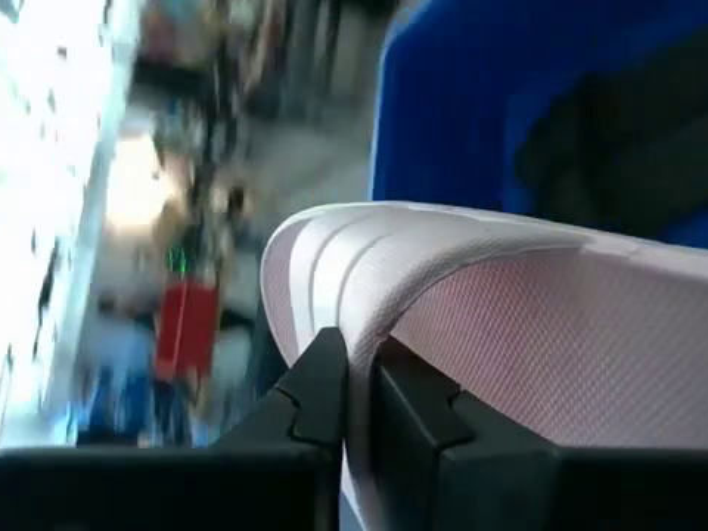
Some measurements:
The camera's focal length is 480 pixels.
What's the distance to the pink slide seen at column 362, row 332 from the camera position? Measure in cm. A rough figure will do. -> 9 centimetres or so.
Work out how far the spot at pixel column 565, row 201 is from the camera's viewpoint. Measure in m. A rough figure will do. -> It's 0.55 metres away.
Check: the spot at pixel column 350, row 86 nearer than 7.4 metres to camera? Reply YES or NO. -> YES
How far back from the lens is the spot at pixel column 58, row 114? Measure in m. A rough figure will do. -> Roughly 3.28 metres from the viewpoint.
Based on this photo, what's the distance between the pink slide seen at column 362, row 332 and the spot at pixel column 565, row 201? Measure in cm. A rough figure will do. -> That's roughly 52 centimetres.
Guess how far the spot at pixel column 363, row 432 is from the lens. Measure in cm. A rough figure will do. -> I'd estimate 9 centimetres.
